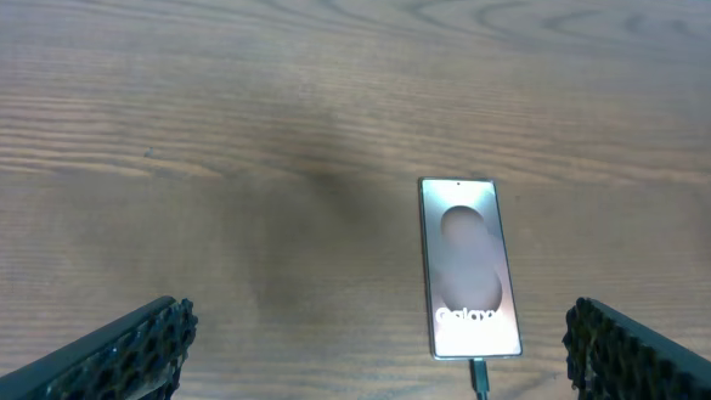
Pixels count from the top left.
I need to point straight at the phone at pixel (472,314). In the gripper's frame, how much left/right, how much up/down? right 7.9 centimetres, down 17.6 centimetres
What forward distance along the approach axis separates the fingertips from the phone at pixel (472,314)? 18.0 centimetres
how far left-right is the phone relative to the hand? right 7.9 centimetres
